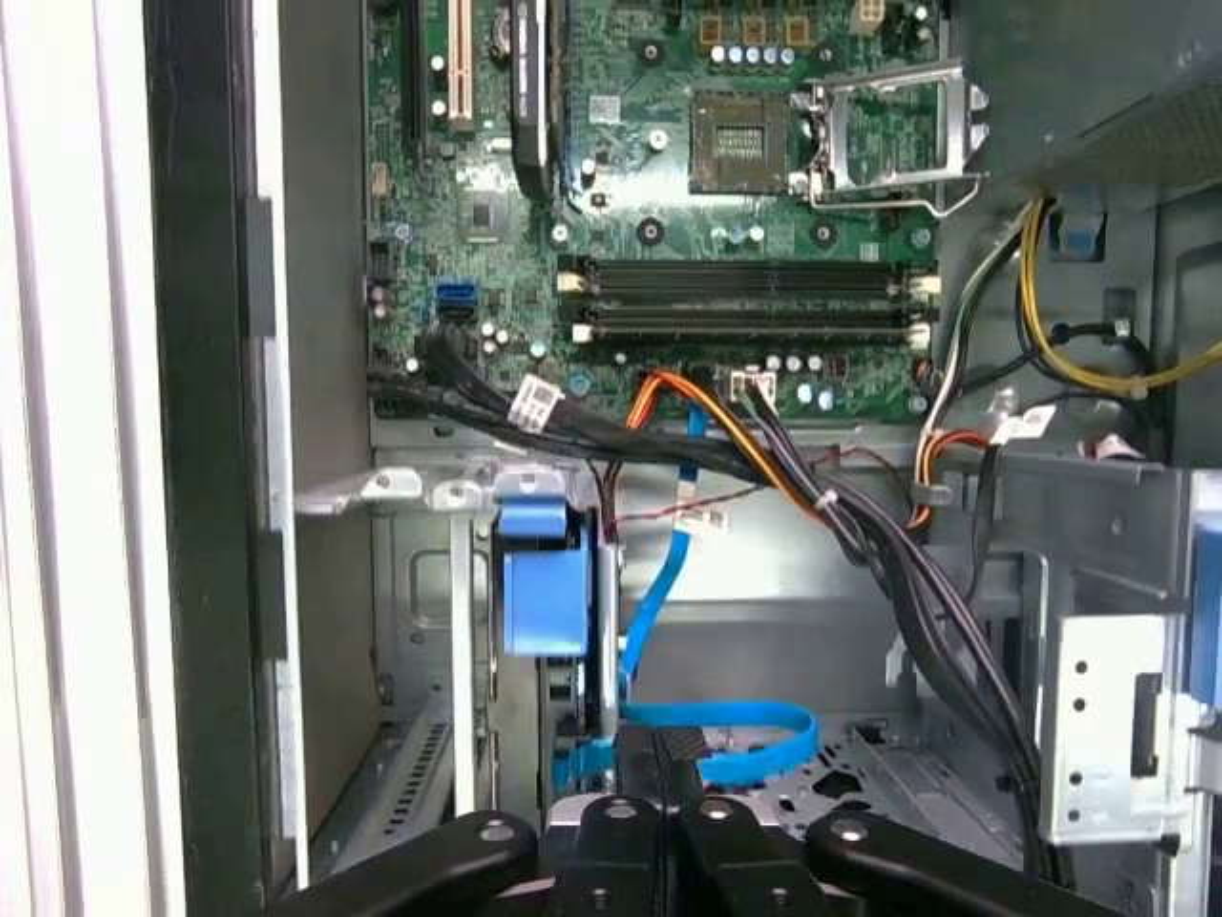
Question: Relative to the green circuit board at (655, 104), how far left/right, up/down and forward/back is the blue latch at (548, 564), using the camera's directions? Report lengths in cm.
Answer: 4 to the left / 18 down / 13 back

Question: Does the blue latch exceed the width that fits between gripper fingers opened to 1.1 cm? (Y/N)
Answer: Y.

